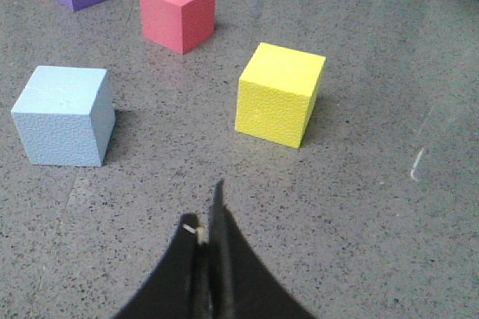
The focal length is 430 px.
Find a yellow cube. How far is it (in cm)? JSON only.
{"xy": [280, 79], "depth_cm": 34.9}
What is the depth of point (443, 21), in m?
0.54
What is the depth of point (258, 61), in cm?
36.8
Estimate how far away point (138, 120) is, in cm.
40.1
